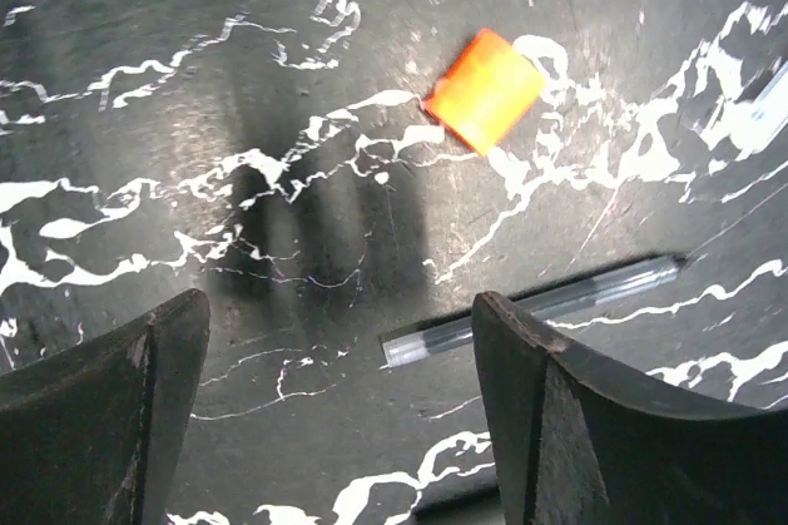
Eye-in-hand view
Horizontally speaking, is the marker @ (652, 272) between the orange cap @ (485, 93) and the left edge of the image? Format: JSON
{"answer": "no"}
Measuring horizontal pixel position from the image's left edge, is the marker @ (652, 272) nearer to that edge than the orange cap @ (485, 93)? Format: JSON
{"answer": "no"}
